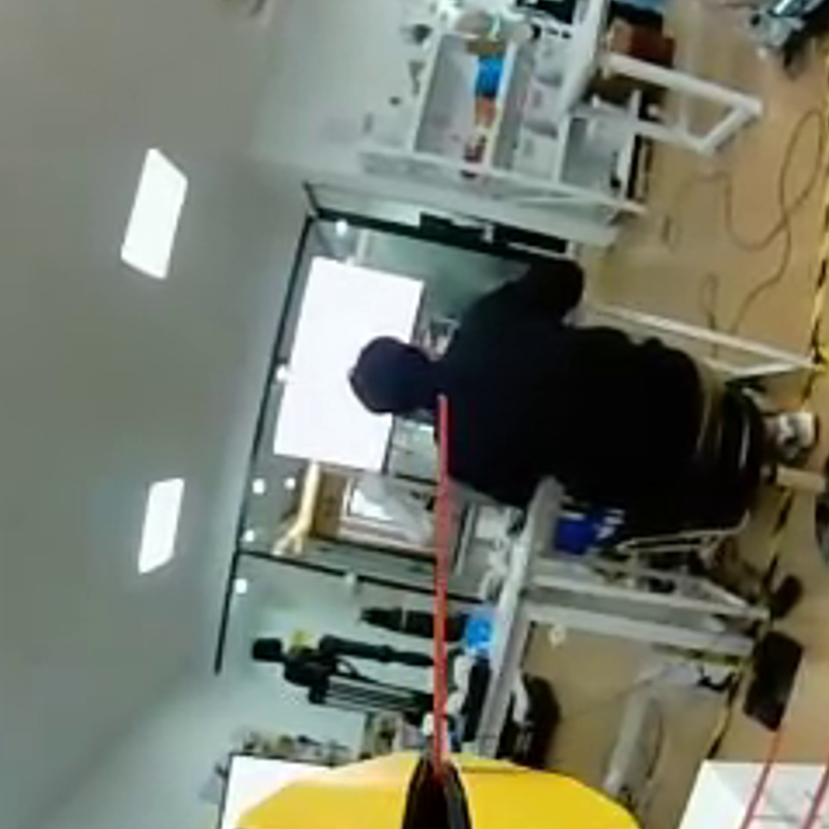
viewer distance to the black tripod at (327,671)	154.0 inches
